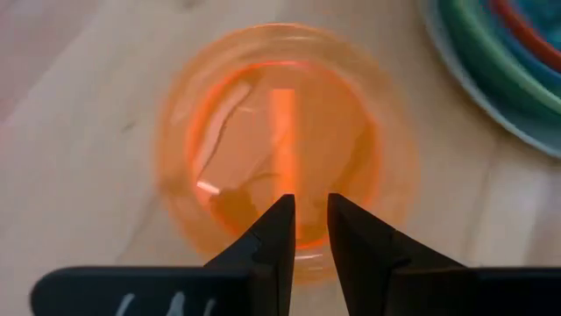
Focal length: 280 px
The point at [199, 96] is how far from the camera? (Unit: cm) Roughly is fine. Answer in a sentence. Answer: The range from the camera to the point at [199, 96] is 17 cm.
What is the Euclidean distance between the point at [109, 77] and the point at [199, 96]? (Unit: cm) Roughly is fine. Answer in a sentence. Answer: distance from the point at [109, 77] to the point at [199, 96] is roughly 5 cm
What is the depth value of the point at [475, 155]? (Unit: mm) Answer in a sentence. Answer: From the lens, the point at [475, 155] is about 199 mm away.
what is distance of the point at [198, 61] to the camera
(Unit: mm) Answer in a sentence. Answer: The range from the camera to the point at [198, 61] is 171 mm.
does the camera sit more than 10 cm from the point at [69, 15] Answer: Yep.
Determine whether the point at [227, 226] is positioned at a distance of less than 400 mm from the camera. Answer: Yep.
